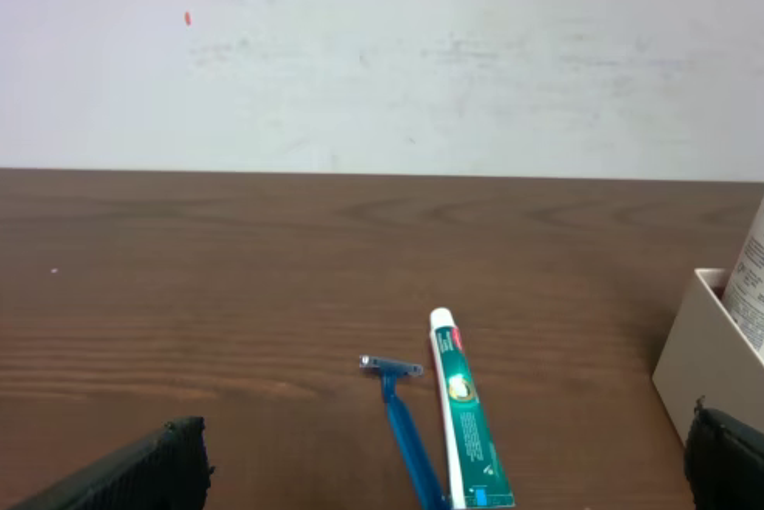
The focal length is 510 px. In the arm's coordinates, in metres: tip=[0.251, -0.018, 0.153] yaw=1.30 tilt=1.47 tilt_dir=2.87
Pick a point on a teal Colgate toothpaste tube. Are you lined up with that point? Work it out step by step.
Teal Colgate toothpaste tube: at (476, 476)
Going straight down, the gripper lands: below the image
Error right in the image ≈ 0.033 m
Error up in the image ≈ 0.103 m
Image right, in the arm's axes = (cos(yaw), sin(yaw)) = (cos(1.30), sin(1.30)) = (0.267, 0.964)
Image up, in the arm's axes = (-sin(yaw), cos(yaw)) = (-0.964, 0.267)
Move = error right × image right + error up × image up = 0.033 × (0.267, 0.964) + 0.103 × (-0.964, 0.267) = (-0.090, 0.059) m
New position = tip + move = (0.251, -0.018) + (-0.090, 0.059) = (0.161, 0.041) m
Length of the move = √((-0.090)² + 0.059²) = 0.108 m
Lined up (within 0.02 m)? 0.108 ≥ 0.02, so no
